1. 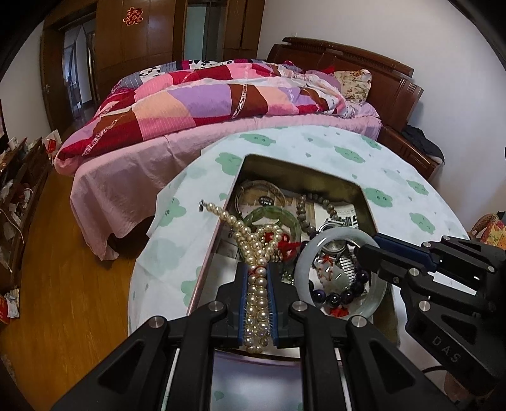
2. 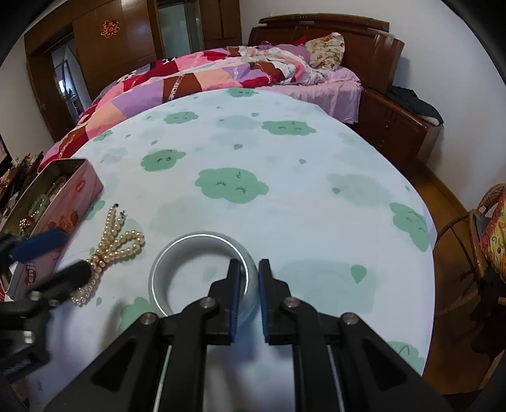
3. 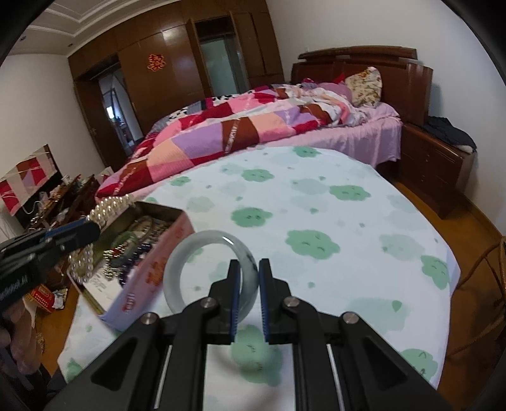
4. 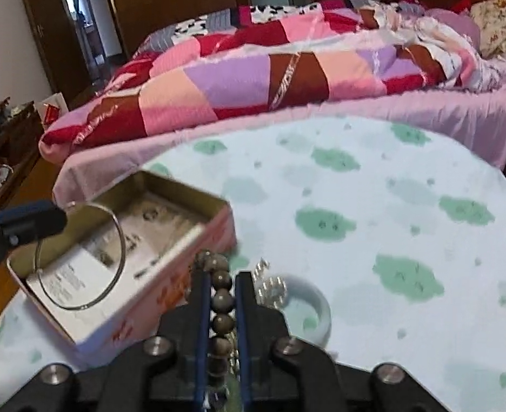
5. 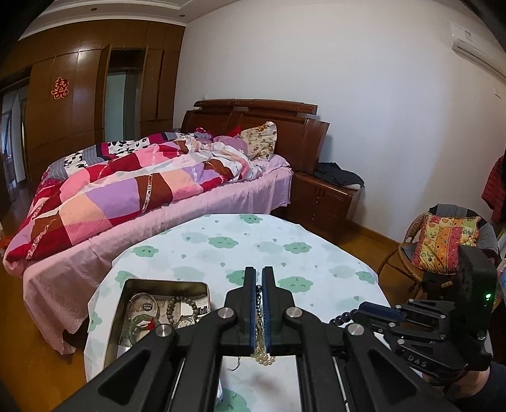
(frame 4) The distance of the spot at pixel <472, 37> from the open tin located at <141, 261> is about 1.540 meters.
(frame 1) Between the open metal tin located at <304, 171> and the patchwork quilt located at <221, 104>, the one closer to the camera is the open metal tin.
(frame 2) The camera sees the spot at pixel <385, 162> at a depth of 0.178 meters.
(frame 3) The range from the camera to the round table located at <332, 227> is 0.245 meters.
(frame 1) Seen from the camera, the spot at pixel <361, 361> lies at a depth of 0.045 meters.
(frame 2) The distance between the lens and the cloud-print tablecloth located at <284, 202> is 0.158 meters.
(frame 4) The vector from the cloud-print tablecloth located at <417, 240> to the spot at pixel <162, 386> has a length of 0.298 meters.
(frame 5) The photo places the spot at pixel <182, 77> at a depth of 2.772 meters.
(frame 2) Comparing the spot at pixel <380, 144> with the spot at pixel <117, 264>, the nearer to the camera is the spot at pixel <117, 264>.
